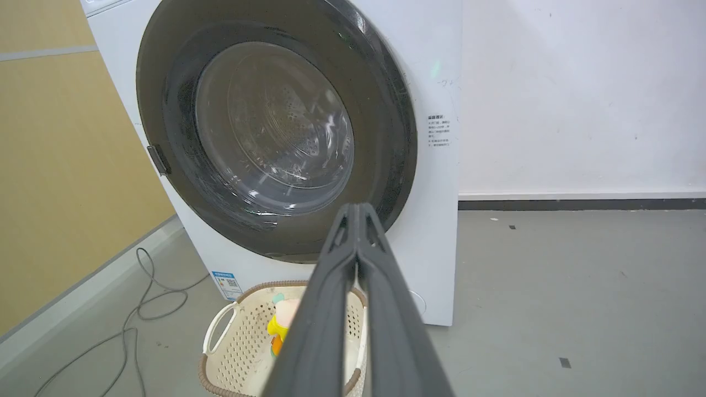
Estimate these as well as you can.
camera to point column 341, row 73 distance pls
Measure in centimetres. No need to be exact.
36 centimetres
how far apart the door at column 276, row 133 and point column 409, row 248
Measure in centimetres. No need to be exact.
33 centimetres
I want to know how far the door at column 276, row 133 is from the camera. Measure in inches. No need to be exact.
20 inches
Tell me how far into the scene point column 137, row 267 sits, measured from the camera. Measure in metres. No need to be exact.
1.03 metres
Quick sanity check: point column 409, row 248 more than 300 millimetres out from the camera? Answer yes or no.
yes
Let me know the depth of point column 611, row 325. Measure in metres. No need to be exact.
0.56 metres
